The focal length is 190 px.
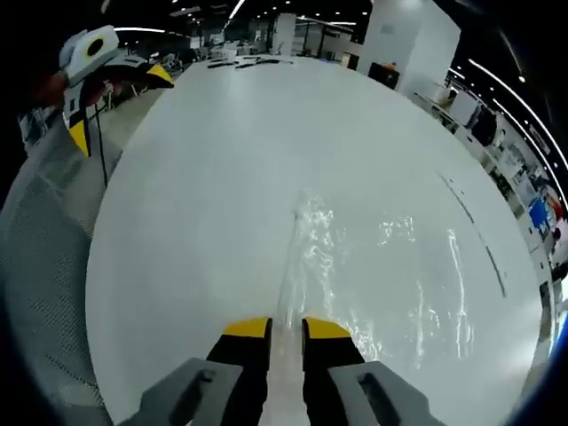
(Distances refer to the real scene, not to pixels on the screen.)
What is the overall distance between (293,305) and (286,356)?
0.040 meters

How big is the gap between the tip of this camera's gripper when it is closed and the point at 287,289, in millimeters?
18

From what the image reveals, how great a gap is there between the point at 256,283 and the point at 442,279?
207 mm

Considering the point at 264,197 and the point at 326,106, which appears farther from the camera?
the point at 326,106

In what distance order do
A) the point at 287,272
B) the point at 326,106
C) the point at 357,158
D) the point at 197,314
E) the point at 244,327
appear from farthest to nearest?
the point at 326,106 → the point at 357,158 → the point at 287,272 → the point at 197,314 → the point at 244,327

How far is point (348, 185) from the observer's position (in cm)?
21.3

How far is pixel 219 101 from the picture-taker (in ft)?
1.057

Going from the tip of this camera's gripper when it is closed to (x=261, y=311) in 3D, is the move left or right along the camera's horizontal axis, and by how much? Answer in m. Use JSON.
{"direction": "left", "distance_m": 0.029}

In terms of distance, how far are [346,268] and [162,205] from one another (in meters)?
0.193

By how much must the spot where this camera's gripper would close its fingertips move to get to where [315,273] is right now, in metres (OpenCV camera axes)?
(0.014, -0.018, 0.023)

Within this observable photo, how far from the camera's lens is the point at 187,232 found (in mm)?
157

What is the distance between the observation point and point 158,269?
0.442 feet

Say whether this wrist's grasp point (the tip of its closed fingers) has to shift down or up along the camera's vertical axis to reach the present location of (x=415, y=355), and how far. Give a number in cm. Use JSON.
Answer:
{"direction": "down", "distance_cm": 6.2}

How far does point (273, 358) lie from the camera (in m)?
0.111

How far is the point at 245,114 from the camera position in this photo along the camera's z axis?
29.0 cm

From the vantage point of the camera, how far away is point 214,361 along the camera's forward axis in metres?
0.059

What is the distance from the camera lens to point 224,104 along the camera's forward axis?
31.4cm

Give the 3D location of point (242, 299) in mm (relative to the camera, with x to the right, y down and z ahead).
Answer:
(-32, 54, 133)

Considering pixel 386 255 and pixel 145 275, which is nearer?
pixel 145 275

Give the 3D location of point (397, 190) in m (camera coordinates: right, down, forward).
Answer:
(0.155, -0.052, 0.222)

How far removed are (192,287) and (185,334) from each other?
1.50 inches

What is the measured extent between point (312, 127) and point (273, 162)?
126mm

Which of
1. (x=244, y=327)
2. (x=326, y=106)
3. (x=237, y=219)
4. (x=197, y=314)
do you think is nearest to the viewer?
(x=244, y=327)

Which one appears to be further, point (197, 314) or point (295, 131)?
point (295, 131)

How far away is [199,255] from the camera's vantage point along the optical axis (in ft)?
0.484

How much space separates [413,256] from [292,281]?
136 mm

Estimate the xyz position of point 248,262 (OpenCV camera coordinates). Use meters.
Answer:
(-0.030, 0.028, 0.150)
